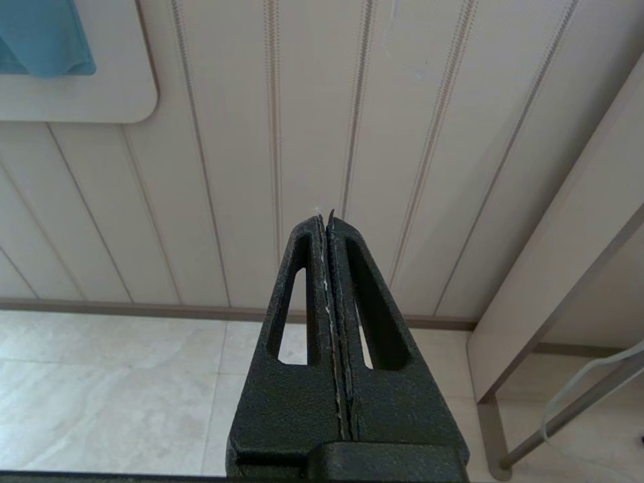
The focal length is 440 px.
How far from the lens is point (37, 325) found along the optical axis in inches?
41.58

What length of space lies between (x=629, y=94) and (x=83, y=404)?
110.6 cm

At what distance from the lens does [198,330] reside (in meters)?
1.049

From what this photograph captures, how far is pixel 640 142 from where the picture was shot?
1.606ft

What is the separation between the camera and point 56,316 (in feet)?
3.521

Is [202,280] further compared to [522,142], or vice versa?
[202,280]

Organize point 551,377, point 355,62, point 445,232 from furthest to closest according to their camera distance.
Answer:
1. point 551,377
2. point 445,232
3. point 355,62

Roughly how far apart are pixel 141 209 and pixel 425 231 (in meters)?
0.487

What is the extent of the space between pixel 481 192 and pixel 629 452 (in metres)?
0.725

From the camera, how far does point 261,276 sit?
885 millimetres

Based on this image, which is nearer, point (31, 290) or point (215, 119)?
point (215, 119)

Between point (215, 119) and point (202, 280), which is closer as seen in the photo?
point (215, 119)

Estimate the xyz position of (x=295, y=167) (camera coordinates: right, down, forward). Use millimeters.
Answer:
(-41, -109, 643)

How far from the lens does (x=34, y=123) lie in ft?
1.930

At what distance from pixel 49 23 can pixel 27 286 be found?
0.734 m

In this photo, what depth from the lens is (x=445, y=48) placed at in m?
0.507

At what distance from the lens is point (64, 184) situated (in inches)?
26.87

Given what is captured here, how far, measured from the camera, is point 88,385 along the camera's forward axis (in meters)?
0.958

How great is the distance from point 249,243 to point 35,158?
14.61 inches

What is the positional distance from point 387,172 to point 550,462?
2.451 feet

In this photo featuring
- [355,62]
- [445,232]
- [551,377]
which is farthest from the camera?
[551,377]

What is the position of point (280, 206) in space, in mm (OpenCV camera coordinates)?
(-70, -57, 713)

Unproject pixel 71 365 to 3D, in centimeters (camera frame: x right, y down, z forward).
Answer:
(-60.0, 29.8, 98.8)
